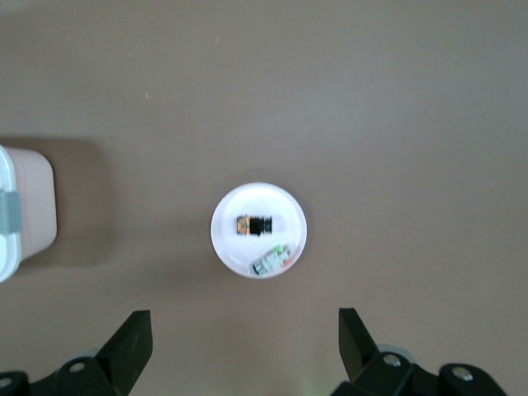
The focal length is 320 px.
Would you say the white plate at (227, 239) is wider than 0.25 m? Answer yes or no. no
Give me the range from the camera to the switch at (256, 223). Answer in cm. 62.0 cm
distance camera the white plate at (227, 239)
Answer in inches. 25.0 in
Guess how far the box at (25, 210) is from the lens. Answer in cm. 51.6 cm
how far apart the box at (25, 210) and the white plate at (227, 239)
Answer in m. 0.342 m
